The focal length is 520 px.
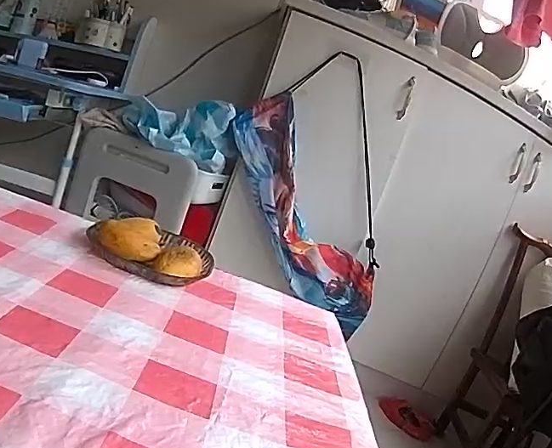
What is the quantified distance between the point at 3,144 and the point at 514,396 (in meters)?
1.691

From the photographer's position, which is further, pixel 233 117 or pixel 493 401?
pixel 493 401

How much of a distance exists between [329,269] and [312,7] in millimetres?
713

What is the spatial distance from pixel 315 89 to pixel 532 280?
0.811 meters

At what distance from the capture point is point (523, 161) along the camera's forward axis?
1.456m

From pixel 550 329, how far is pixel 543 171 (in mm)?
546

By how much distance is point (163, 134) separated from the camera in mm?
1334

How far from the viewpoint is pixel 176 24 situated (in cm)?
154.8

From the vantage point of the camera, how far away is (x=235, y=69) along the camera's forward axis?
5.197 feet

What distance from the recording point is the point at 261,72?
1.592 metres

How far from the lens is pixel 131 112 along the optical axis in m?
1.400

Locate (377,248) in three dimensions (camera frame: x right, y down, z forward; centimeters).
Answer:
(29.1, 6.1, 148.0)

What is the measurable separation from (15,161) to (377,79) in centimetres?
113.7

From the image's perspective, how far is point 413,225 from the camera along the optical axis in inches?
58.03

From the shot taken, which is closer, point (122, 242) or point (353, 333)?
point (122, 242)

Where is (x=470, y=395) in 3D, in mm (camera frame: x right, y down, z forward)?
(652, 498, 1538)

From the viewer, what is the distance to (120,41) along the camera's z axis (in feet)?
4.770

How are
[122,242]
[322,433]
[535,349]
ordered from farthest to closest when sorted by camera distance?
[535,349]
[122,242]
[322,433]

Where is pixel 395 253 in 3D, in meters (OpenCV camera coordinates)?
(0.346, 0.073, 1.487)

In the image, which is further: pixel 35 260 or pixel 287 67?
pixel 287 67

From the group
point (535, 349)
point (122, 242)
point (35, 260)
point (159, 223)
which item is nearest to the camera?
point (35, 260)

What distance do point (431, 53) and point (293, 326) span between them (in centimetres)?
116.9

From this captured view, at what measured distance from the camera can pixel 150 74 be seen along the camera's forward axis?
156.9 cm
